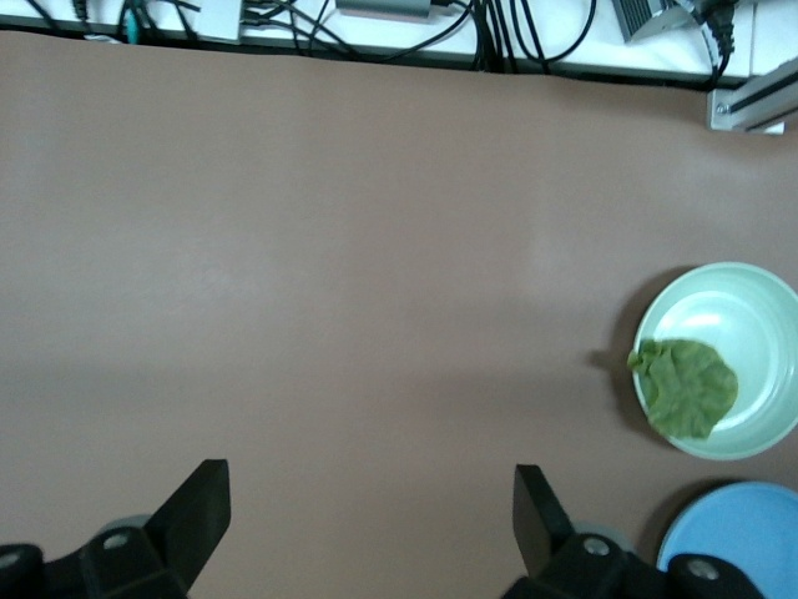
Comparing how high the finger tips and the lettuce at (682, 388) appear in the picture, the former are lower.
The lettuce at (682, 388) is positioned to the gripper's right.
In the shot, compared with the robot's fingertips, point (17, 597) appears lower.
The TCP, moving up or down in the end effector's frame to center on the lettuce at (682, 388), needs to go 5.1 cm down.
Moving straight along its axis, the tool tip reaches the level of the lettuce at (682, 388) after 32.2 cm.
